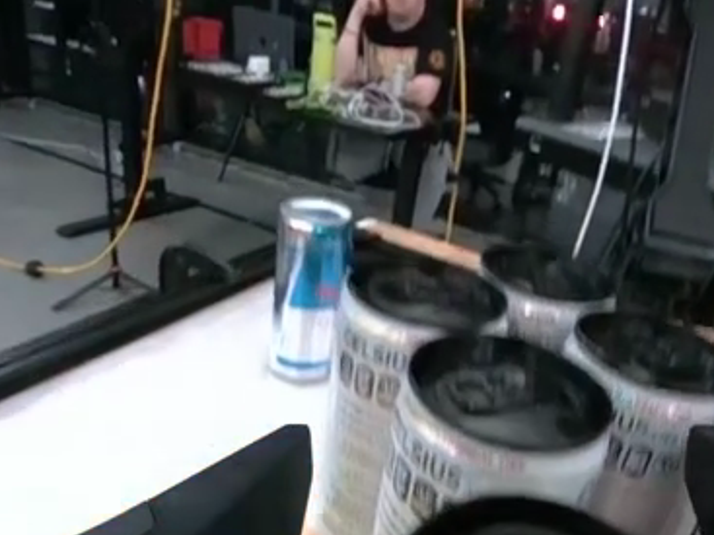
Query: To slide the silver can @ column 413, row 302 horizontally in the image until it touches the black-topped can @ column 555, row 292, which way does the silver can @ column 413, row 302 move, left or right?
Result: right
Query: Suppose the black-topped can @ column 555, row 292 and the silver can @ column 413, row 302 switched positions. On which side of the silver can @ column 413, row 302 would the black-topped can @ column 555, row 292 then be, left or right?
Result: left
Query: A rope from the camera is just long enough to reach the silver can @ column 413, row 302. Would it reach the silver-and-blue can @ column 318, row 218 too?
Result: no
